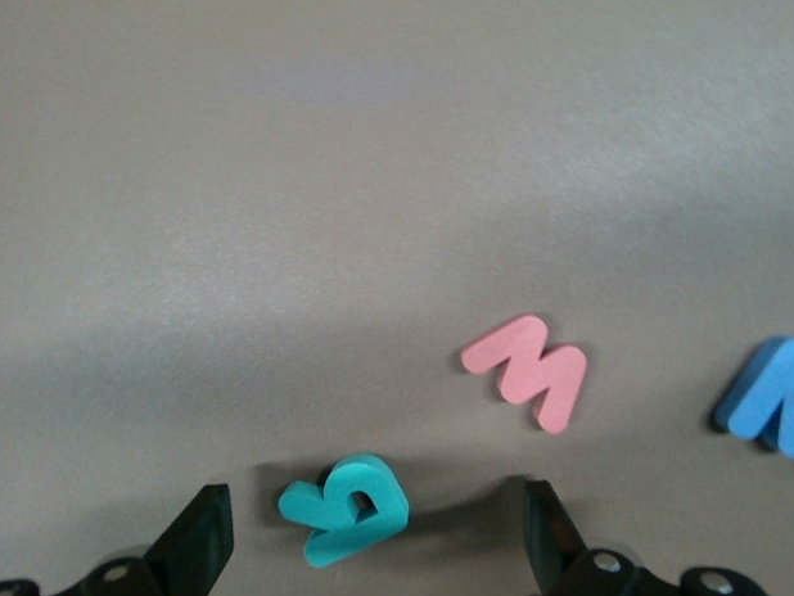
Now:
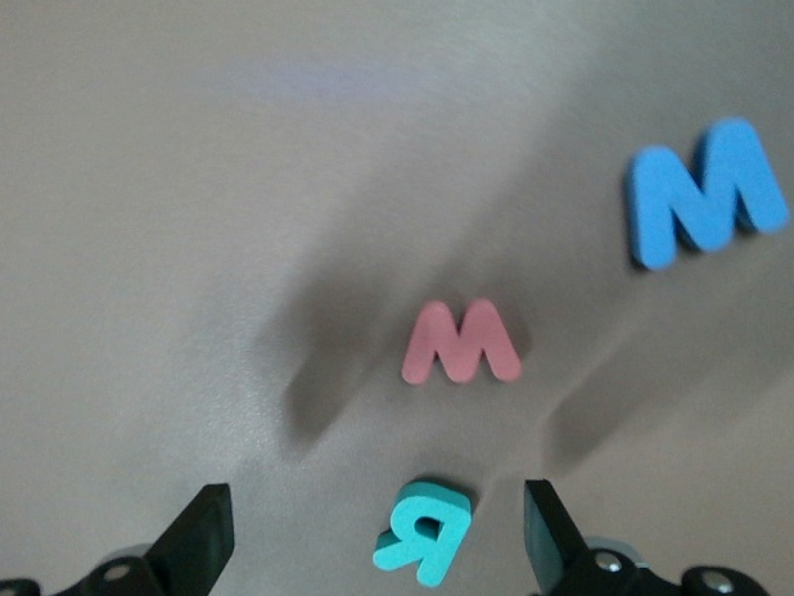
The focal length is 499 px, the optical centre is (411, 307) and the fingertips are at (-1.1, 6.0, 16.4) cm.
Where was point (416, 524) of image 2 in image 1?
[352, 494]
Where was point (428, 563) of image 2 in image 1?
[328, 539]
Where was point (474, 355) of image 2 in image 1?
[538, 387]
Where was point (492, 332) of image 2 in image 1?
[569, 380]
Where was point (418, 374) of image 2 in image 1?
[479, 364]
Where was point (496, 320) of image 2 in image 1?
[579, 373]
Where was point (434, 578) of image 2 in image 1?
[322, 558]
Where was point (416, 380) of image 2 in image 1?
[473, 368]
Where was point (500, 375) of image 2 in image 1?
[543, 421]
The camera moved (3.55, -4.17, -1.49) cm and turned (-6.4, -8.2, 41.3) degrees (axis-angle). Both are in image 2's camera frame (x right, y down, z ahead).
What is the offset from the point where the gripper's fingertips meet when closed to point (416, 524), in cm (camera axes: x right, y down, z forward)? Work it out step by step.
Same point in image 1: (352, 494)
Lens distortion: small
With the camera's turn undone = (352, 494) rotated by (6.4, 8.2, -41.3) degrees = (534, 407)
Shift in x = 534 - 416 = 118 px
Pixels from centre = 534 - 411 = 123 px
Depth = (focal length · move right - pixels from centre · move ahead) / shift = (499 · 3.55 - 123 · (-1.49)) / 118 = (1771.45 - (-183.27)) / 118 = 1954.72 / 118 = 16.6 cm
Right of the camera = (x - centre x) · depth / focal length = (416 - 411) · 16.6 / 499 = 0.2 cm
Down from the camera = (y - centre y) · depth / focal length = (524 - 307) · 16.6 / 499 = 7.2 cm
Offset = (right, down, depth) - fingertips = (0.2, 7.2, 16.6) - (-1.1, 6.0, 16.4) = (1.3, 1.2, 0.2) cm
Between the fingers? maybe
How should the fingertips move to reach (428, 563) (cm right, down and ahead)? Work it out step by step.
Same point in image 1: (328, 539)
Lens distortion: small
With the camera's turn undone = (328, 539) rotated by (6.4, 8.2, -41.3) degrees = (544, 453)
Shift in x = 544 - 428 = 116 px
Pixels from centre = 544 - 411 = 133 px
Depth = (focal length · move right - pixels from centre · move ahead) / shift = (499 · 3.55 - 133 · (-1.49)) / 116 = (1771.45 - (-198.17)) / 116 = 1969.62 / 116 = 17.0 cm
Right of the camera = (x - centre x) · depth / focal length = (428 - 411) · 17.0 / 499 = 0.6 cm
Down from the camera = (y - centre y) · depth / focal length = (563 - 307) · 17.0 / 499 = 8.7 cm
Offset = (right, down, depth) - fingertips = (0.6, 8.7, 17.0) - (-1.1, 6.0, 16.4) = (1.7, 2.7, 0.6) cm
Between the fingers? no
